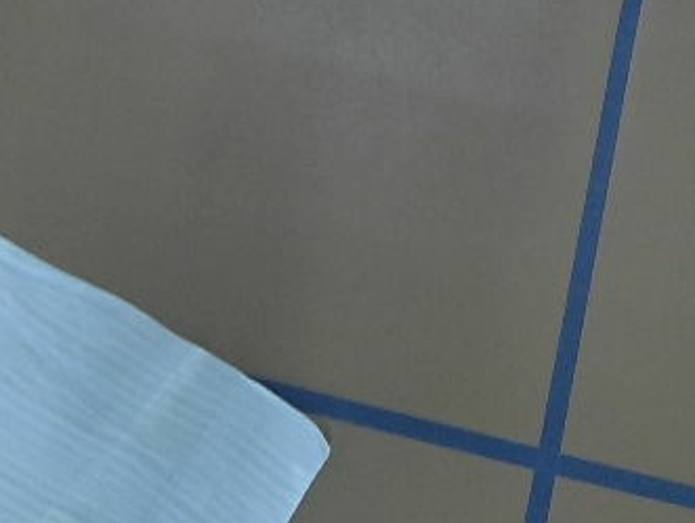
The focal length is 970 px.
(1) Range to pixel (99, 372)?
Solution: 44.4 centimetres
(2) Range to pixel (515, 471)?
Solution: 44.9 centimetres
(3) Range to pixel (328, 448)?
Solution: 44.5 centimetres
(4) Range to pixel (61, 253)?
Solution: 45.2 centimetres
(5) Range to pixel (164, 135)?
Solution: 46.2 centimetres
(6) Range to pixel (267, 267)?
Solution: 45.6 centimetres
